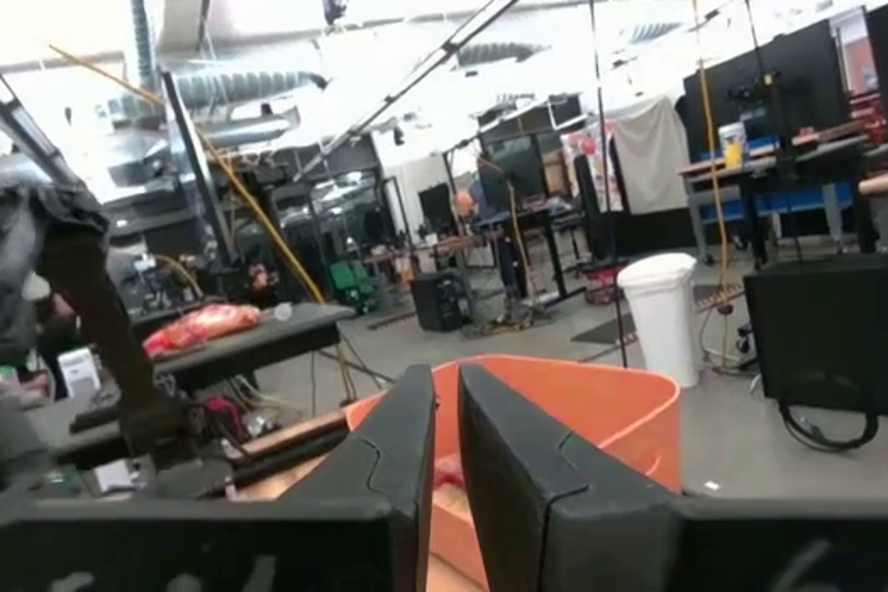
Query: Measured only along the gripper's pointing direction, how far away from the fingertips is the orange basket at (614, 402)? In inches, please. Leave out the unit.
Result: 11.6
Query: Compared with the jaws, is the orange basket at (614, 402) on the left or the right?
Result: right
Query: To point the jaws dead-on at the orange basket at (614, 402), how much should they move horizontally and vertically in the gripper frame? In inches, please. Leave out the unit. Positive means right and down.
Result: [6.5, 7.5]
